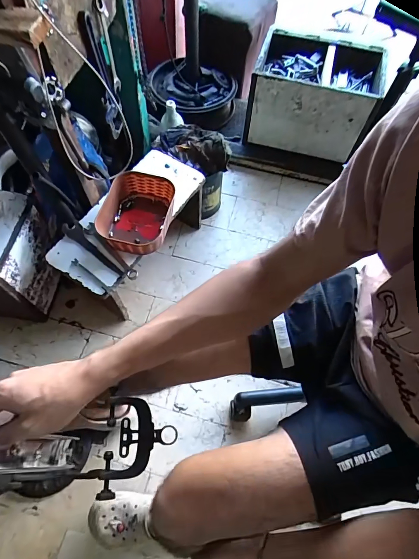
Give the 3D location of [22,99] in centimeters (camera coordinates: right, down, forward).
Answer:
(-33.0, -31.8, 58.6)

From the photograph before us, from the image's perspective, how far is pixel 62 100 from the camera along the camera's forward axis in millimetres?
626

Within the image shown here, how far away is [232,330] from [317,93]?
0.960 m

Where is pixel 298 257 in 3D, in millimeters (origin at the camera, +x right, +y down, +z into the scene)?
(90, -22, 334)

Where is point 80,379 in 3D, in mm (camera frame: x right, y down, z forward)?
(-127, 98, 325)

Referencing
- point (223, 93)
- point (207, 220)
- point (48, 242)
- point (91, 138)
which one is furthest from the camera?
point (223, 93)

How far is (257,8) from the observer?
126.5 centimetres

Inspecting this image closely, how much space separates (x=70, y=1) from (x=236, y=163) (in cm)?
77.5

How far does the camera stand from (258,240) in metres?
1.132

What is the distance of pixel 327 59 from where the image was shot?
3.643ft

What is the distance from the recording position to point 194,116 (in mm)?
1298

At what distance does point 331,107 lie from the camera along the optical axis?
1060 millimetres

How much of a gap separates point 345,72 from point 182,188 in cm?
69.3

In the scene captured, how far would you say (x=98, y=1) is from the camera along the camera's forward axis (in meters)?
0.644

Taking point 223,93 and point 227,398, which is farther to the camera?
point 223,93

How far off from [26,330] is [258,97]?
3.444 feet

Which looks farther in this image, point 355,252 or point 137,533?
point 137,533

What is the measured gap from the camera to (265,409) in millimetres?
868

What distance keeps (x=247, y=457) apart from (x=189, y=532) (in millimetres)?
107

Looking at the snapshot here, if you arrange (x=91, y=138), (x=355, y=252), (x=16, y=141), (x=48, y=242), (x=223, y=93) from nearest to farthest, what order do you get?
(x=355, y=252), (x=16, y=141), (x=48, y=242), (x=91, y=138), (x=223, y=93)

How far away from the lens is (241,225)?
116.8 centimetres

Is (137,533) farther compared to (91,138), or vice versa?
(91,138)

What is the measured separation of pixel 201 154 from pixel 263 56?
418mm
